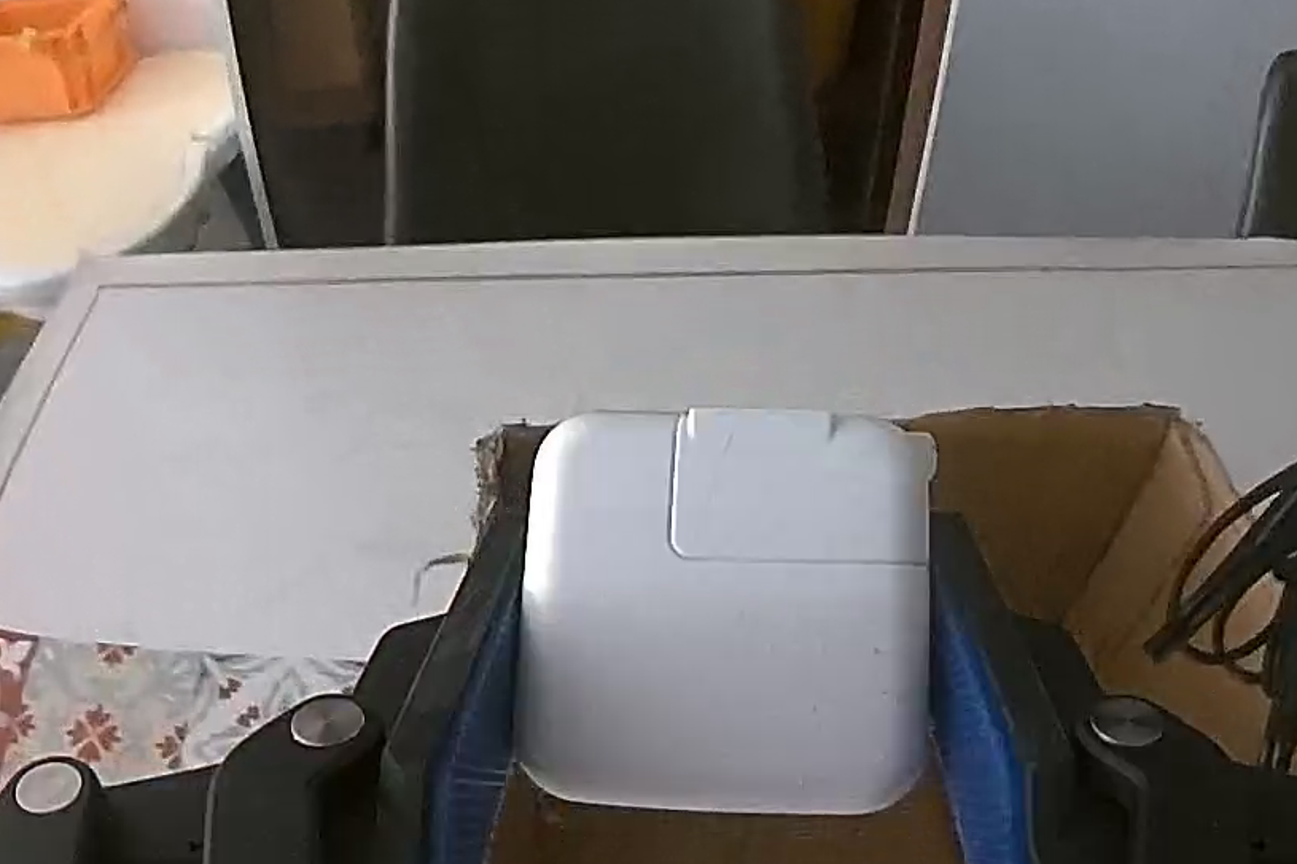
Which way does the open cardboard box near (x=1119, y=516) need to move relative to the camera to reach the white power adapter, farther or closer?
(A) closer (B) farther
(A) closer
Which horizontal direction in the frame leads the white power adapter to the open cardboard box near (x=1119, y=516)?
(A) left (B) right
(B) right
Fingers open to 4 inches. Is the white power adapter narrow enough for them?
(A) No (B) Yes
(B) Yes
